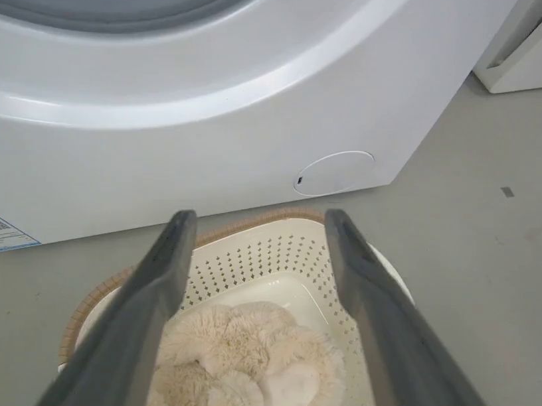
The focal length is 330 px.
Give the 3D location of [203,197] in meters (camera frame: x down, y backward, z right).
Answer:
(-0.007, -0.430, -0.091)

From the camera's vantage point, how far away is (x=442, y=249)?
502 millimetres

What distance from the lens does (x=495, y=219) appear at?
53.2 cm

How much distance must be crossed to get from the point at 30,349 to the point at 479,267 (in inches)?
25.37

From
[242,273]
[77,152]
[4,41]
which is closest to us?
[4,41]

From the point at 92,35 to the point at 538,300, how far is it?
636 millimetres

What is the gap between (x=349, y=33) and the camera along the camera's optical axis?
267 millimetres

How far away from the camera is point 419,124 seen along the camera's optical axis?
0.39 meters

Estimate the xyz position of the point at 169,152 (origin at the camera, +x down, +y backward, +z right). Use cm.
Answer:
(-5.2, -33.6, -10.7)

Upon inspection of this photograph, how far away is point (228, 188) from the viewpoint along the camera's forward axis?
425 millimetres

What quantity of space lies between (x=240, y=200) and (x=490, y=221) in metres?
0.41

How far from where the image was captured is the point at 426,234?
513mm

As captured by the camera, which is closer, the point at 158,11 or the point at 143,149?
the point at 158,11

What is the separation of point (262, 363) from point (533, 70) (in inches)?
28.38

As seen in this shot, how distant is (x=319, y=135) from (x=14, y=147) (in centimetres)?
29.9

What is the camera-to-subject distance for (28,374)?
0.40 metres

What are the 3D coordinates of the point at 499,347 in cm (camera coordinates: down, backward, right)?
(19.8, -43.5, 31.0)

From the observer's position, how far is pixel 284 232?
375 millimetres

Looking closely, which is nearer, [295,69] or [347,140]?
[295,69]

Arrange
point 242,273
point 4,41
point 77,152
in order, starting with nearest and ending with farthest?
point 4,41
point 77,152
point 242,273

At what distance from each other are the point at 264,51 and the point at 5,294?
48.5 cm

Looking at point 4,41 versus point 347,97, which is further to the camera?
point 347,97

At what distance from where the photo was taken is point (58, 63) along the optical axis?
0.25 m
